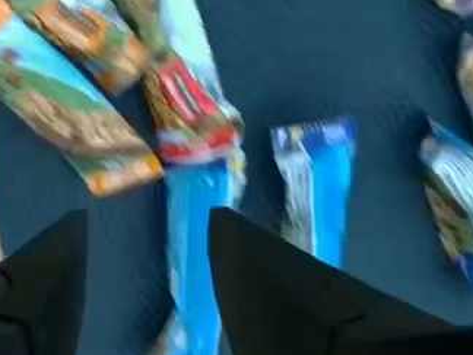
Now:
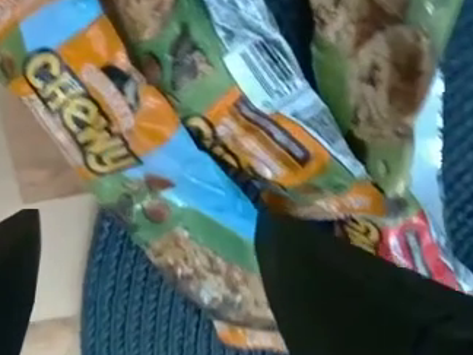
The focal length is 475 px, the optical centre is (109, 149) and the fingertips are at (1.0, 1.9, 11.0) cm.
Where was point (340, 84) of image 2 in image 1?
out of view
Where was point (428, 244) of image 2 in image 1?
[191, 82]
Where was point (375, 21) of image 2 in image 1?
out of view
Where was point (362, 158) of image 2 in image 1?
[134, 29]
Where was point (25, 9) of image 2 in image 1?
out of view
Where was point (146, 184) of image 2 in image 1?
[4, 58]
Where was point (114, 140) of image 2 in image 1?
out of view
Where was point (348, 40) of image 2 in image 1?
out of view
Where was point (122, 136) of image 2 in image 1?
out of view
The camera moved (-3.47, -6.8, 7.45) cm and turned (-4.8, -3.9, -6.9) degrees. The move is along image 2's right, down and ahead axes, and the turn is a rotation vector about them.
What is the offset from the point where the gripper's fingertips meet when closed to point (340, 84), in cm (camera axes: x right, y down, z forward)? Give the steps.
Same point in image 1: out of view, so can't triangulate
Depth ≈ 12.5 cm
Right of the camera = (x - centre x) × depth / focal length = (340 - 109) × 12.5 / 475 = 6.1 cm
Down from the camera = (y - centre y) × depth / focal length = (84 - 149) × 12.5 / 475 = -1.7 cm
Offset = (right, down, depth) - fingertips = (6.1, -1.7, 12.5) - (1.0, 1.9, 11.0) = (5.1, -3.6, 1.5) cm
Is that point where the fingertips would close? no
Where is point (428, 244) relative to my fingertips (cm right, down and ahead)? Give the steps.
Same point in image 1: (191, 82)
Lens distortion: small
With the camera's turn undone = (191, 82) rotated by (4.8, 3.9, 6.9) degrees = (236, 52)
Shift in x = 236 - 428 = -192 px
Pixels from centre = 236 - 109 = 127 px
Depth = (focal length × move right - pixels from centre × move ahead) / shift = (475 × (-3.47) - 127 × 7.45) / (-192) = (-1648.25 - 946.15) / (-192) = -2594.4 / (-192) = 13.5 cm
Right of the camera = (x - centre x) × depth / focal length = (428 - 109) × 13.5 / 475 = 9.1 cm
Down from the camera = (y - centre y) × depth / focal length = (244 - 149) × 13.5 / 475 = 2.7 cm
Offset = (right, down, depth) - fingertips = (9.1, 2.7, 13.5) - (1.0, 1.9, 11.0) = (8.1, 0.8, 2.5) cm
Is that point where the fingertips would close? no
